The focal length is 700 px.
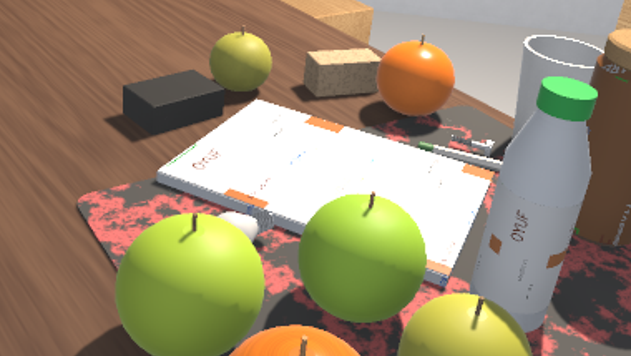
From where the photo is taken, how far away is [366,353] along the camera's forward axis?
1.335ft

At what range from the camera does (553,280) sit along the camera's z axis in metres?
0.421

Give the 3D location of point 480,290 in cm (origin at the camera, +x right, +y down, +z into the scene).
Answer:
(10.2, 6.8, 43.6)

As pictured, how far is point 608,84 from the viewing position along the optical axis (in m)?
0.470

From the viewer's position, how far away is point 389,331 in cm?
42.4

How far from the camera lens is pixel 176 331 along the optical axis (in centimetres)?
34.9

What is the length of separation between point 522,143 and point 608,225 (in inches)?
6.38

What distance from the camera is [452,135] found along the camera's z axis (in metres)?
0.651

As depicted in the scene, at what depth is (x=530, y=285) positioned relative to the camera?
0.416 metres

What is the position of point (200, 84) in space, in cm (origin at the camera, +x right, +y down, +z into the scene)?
(-10.3, -8.5, 62.3)

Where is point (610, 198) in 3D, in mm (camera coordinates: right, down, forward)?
(210, 14, 498)

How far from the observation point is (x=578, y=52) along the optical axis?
634 mm

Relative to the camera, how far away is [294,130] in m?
0.604
